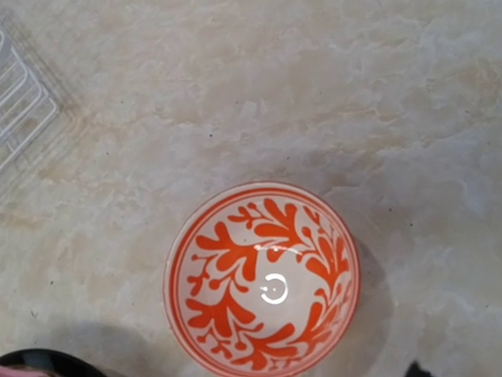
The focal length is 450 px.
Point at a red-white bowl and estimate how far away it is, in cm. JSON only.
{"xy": [262, 279], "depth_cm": 29.0}
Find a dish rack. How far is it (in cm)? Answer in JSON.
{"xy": [11, 89], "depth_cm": 49.9}
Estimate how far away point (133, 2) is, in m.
0.483
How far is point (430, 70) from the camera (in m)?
0.324
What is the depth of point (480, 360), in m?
0.235
